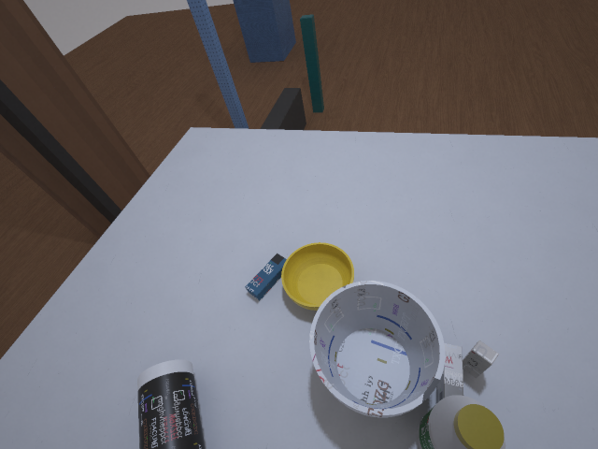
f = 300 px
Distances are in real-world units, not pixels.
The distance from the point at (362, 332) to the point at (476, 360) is 13.0 cm.
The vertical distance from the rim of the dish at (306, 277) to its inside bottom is 3.2 cm.
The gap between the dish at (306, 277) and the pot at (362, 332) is 1.9 cm.
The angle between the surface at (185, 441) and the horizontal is 48 degrees.
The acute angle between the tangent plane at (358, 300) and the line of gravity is 8 degrees.
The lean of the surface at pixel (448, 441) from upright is 30 degrees.
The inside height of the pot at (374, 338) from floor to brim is 8.9 cm.
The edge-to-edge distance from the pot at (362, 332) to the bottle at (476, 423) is 0.8 cm.
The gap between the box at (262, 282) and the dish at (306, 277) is 0.7 cm.
